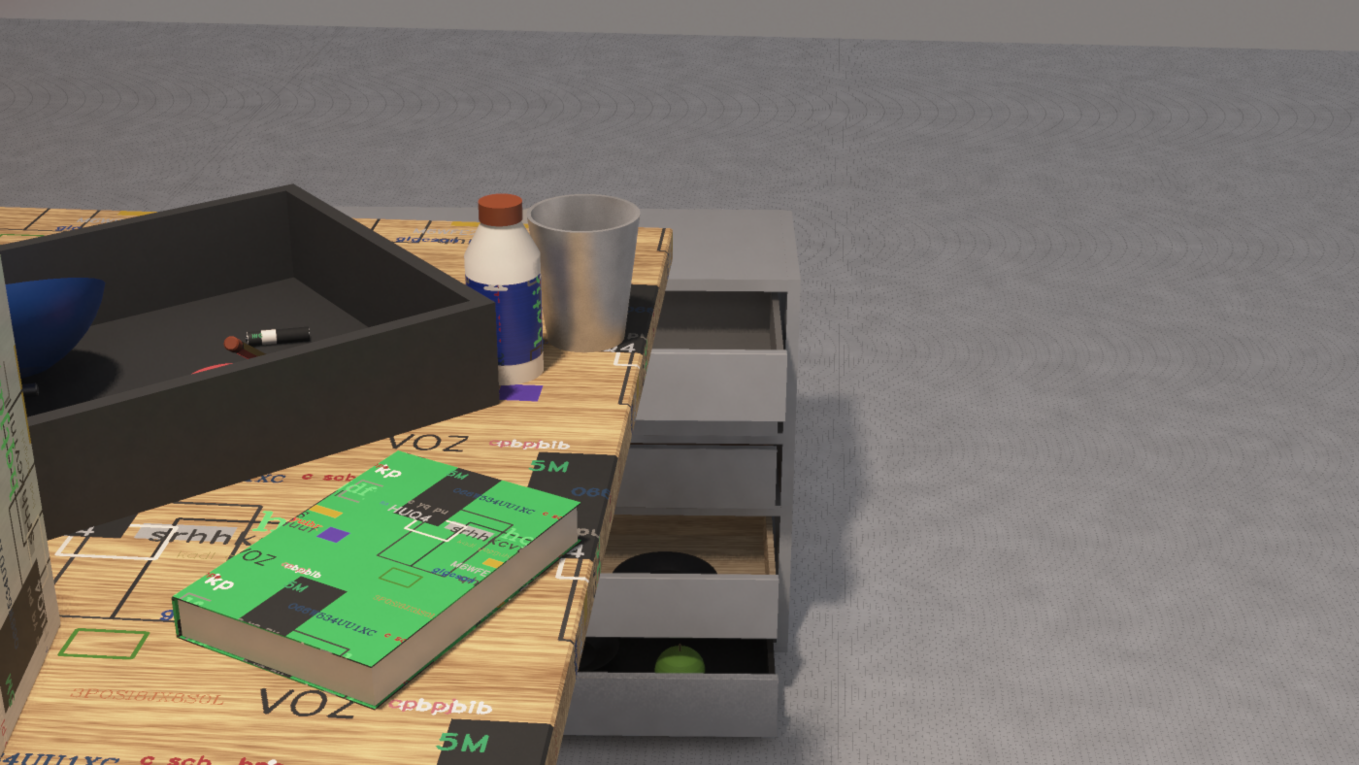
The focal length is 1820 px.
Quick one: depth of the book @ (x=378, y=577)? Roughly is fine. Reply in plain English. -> 1.0 metres.
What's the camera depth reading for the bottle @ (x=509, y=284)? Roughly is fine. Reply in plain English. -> The depth is 1.2 metres.
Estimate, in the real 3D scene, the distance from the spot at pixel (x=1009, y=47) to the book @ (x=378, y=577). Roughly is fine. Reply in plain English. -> Estimated: 4.7 metres.
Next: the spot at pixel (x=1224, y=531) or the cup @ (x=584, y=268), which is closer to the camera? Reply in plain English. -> Closer: the cup @ (x=584, y=268)
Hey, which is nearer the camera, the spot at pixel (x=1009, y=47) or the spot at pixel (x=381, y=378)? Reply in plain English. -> Going with the spot at pixel (x=381, y=378).
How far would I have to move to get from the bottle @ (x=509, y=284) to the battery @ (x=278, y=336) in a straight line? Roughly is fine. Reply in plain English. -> Close to 0.2 metres.
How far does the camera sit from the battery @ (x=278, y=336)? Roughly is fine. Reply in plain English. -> Estimated at 1.3 metres.
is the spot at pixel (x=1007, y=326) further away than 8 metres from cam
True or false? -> false
